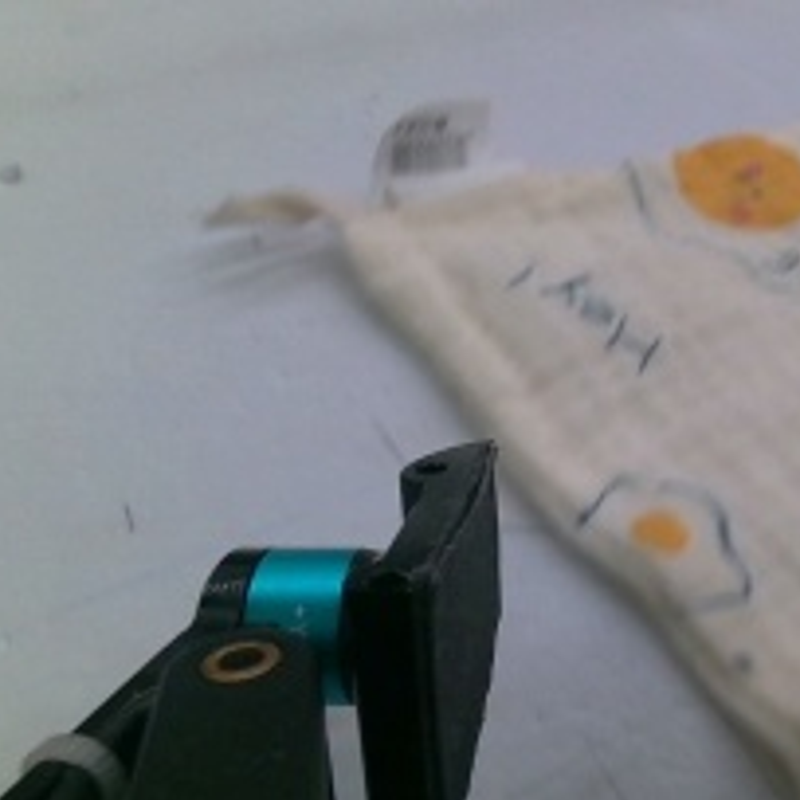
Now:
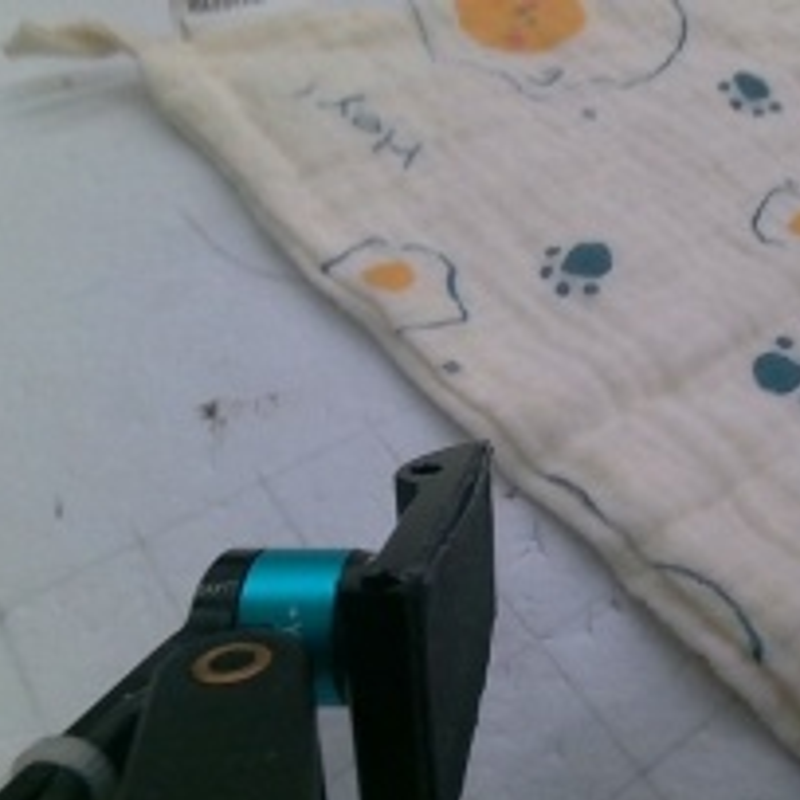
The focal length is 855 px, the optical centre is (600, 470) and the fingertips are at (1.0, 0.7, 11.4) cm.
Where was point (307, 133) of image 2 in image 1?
[533, 330]
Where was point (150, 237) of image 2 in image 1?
[345, 454]
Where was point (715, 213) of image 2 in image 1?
out of view
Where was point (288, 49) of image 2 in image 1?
[499, 220]
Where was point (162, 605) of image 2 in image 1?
out of view
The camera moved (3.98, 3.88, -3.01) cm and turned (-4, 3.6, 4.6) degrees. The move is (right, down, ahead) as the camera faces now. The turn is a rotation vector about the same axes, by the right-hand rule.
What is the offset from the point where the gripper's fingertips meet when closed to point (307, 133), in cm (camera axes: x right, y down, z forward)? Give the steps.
Match in image 1: (533, 330)
Lens distortion: small
With the camera's turn undone = (533, 330) rotated by (4, -3.6, -4.6) degrees = (464, 275)
Shift in x = 464 − 307 = 157 px
Pixels from centre = 464 − 600 = -136 px
Depth = (focal length × move right − pixels from centre × move ahead) / shift = (855 × 3.98 − (-136) × (-3.01)) / 157 = (3402.9 − 409.36) / 157 = 2993.54 / 157 = 19.1 cm
Right of the camera = (x − centre x) × depth / focal length = (307 − 600) × 19.1 / 855 = -6.5 cm
Down from the camera = (y − centre y) × depth / focal length = (133 − 470) × 19.1 / 855 = -7.5 cm
From the fingertips = (right, down, depth) − fingertips = (-6.5, -7.5, 19.1) − (1.0, 0.7, 11.4) = (-7.5, -8.2, 7.7) cm
Would closing now pinch that exact spot? no
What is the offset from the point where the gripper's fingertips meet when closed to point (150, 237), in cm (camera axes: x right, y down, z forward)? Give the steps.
Match in image 1: (345, 454)
Lens distortion: small
With the camera's turn undone = (345, 454) rotated by (4, -3.6, -4.6) degrees = (282, 416)
Shift in y = 416 − 237 = 179 px
Pixels from centre = 416 − 470 = -54 px
Depth = (focal length × move down − pixels from centre × move ahead) / shift = (855 × 3.88 − (-54) × (-3.01)) / 179 = (3317.4 − 162.54) / 179 = 3154.86 / 179 = 17.6 cm
Right of the camera = (x − centre x) × depth / focal length = (150 − 600) × 17.6 / 855 = -9.3 cm
Down from the camera = (y − centre y) × depth / focal length = (237 − 470) × 17.6 / 855 = -4.8 cm
From the fingertips = (right, down, depth) − fingertips = (-9.3, -4.8, 17.6) − (1.0, 0.7, 11.4) = (-10.3, -5.5, 6.2) cm
Would closing now pinch that exact spot? no
